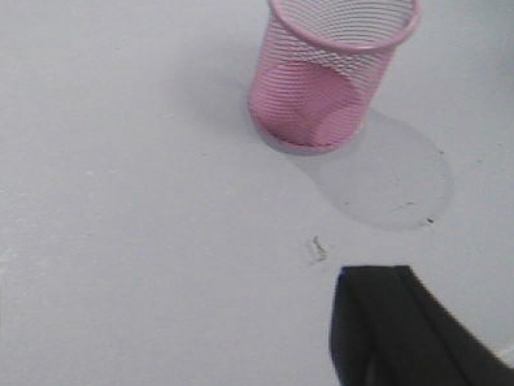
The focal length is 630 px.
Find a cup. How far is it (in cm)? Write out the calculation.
Position in the image: (343, 11)
Edges: (269, 19), (379, 80)
Apparent span = sqrt((379 - 269)^2 + (80 - 19)^2) = 126 px
Physical span: about 7.6 cm
Depth = focal length * physical span / apparent span = 630 * 7.6 / 126 = 38.0 cm
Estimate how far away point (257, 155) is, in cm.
42.8
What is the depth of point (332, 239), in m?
0.392
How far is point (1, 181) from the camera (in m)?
0.407
